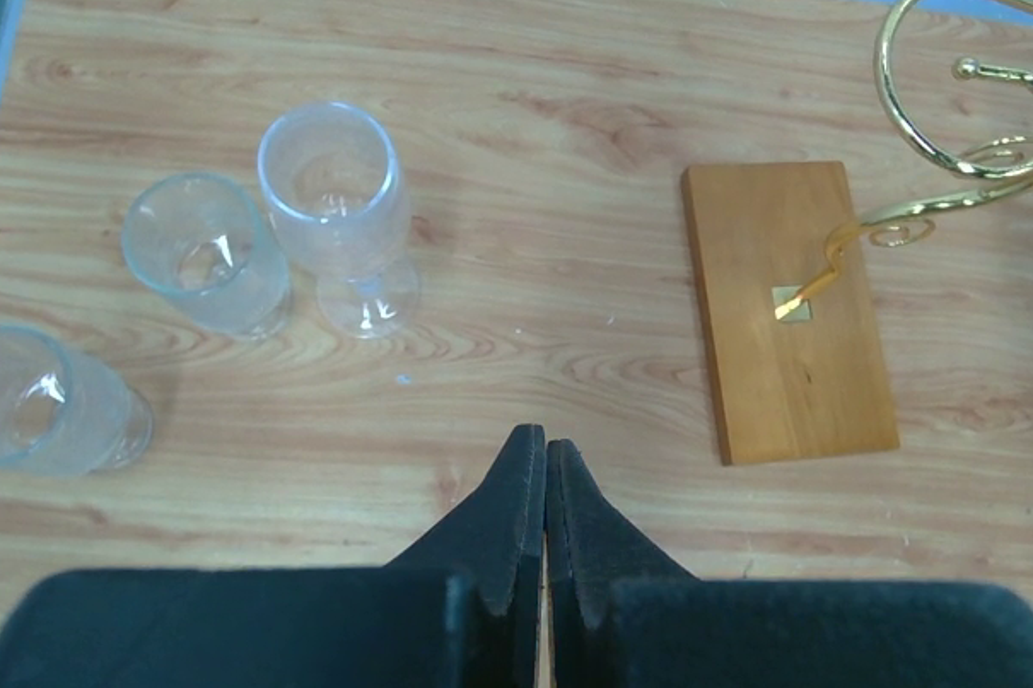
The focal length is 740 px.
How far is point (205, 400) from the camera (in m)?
0.462
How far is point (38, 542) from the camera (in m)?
0.431
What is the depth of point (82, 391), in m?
0.372
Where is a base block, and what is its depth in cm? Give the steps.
Pixel: (798, 371)
Opposite edges: (766, 163), (812, 457)
Size in the image = √((812 − 766)² + (457 − 163)²) = 298 px
True size ≈ 21.0 cm
Depth = focal length × true size / size in the image = 740 × 21.0 / 298 = 52.1 cm
